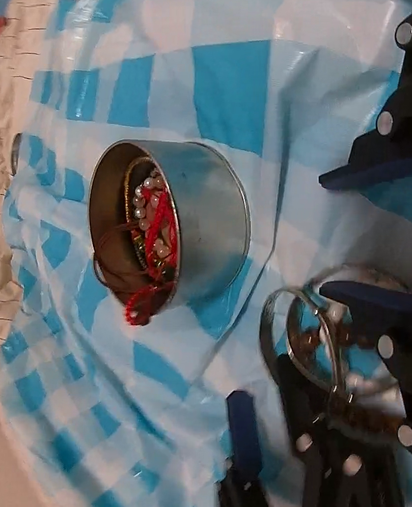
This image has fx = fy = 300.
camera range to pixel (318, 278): 13.3 centimetres
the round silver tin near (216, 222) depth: 14.3 centimetres
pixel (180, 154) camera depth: 14.4 centimetres
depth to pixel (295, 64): 10.1 centimetres
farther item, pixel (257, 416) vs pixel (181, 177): Pixel (257, 416)
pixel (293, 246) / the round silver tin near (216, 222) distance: 3.9 centimetres
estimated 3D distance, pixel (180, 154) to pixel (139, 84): 9.7 centimetres
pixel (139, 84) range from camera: 19.4 centimetres
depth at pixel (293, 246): 14.0 centimetres
